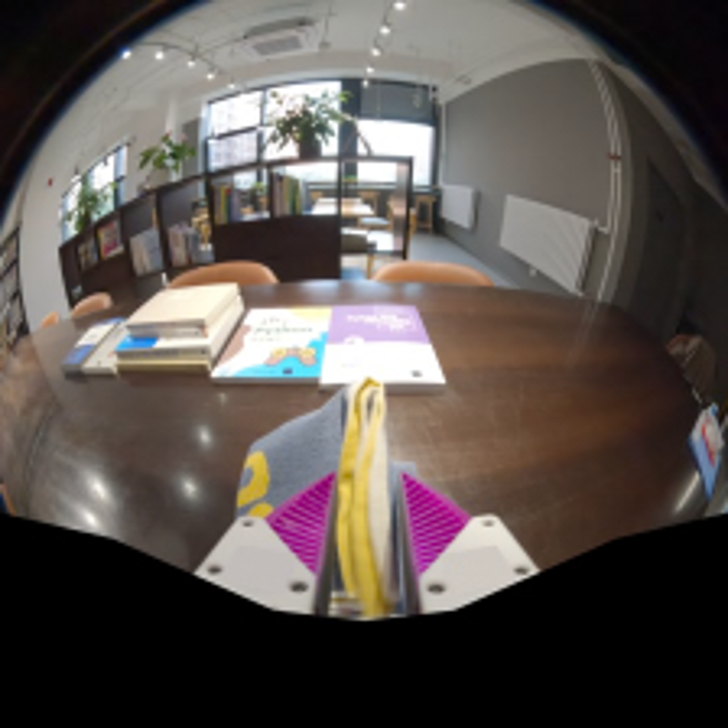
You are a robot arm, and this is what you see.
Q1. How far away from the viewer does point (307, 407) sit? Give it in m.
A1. about 0.390 m

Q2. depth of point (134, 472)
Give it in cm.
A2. about 26.6 cm

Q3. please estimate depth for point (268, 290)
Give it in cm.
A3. about 72.8 cm

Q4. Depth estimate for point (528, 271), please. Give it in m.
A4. about 2.683 m

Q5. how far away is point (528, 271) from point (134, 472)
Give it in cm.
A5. about 343.8 cm

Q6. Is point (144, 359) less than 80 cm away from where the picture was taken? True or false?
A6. true

